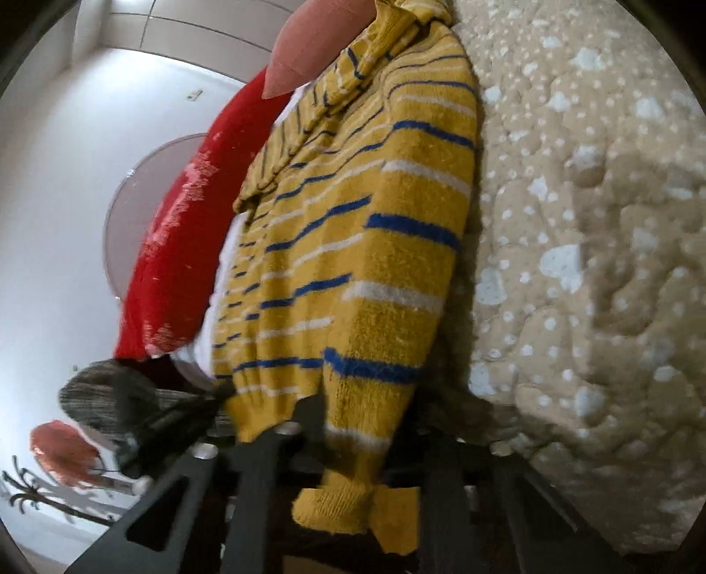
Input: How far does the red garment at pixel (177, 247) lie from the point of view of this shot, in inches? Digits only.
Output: 21.9
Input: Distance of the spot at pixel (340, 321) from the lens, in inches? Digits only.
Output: 3.5
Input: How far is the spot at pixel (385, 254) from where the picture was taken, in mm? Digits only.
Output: 83
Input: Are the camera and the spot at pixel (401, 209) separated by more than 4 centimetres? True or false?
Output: true
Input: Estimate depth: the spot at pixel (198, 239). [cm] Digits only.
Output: 58.3
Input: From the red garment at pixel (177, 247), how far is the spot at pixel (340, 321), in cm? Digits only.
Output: 64.1
